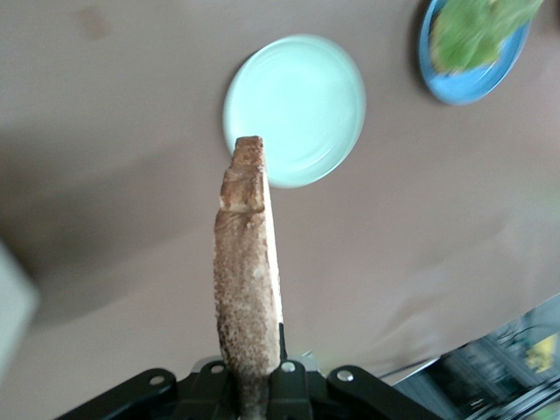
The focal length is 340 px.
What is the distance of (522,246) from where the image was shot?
2.655ft

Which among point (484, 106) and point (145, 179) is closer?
point (145, 179)

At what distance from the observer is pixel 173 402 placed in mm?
108

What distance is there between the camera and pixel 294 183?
1.686ft

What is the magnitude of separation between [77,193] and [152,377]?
1.314ft

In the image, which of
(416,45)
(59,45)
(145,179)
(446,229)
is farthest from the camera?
(446,229)

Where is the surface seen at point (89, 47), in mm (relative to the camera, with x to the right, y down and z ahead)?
(-217, -186, 377)

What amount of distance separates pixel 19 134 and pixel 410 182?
0.582m

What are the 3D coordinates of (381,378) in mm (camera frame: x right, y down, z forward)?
(245, 406, 832)

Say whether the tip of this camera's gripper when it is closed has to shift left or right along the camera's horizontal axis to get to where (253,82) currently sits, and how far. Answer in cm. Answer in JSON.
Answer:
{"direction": "left", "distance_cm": 2.8}

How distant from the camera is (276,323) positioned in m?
0.111

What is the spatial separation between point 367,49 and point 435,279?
50.8 centimetres

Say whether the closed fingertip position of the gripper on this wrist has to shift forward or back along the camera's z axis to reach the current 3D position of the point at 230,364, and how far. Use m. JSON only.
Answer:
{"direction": "back", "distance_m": 0.055}

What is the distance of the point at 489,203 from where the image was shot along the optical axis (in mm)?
706

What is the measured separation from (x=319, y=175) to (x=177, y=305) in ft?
1.019

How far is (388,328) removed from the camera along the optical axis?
759 mm

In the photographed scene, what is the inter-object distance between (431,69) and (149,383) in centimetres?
56.6

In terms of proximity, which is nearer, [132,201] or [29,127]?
[29,127]

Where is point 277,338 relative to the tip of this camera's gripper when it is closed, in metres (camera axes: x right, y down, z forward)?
(0.009, -0.021, -0.052)

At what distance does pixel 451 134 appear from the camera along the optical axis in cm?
60.0

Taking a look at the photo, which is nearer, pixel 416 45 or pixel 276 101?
pixel 276 101

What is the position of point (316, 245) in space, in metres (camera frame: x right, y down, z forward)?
(0.059, 0.056, 0.597)

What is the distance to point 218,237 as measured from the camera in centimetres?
11.3

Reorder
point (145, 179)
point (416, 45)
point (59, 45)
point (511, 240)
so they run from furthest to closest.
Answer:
point (511, 240) > point (416, 45) > point (145, 179) > point (59, 45)

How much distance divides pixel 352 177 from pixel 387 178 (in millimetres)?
70

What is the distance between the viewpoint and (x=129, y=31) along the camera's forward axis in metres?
0.383

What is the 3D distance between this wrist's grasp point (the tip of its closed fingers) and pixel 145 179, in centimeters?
35.5
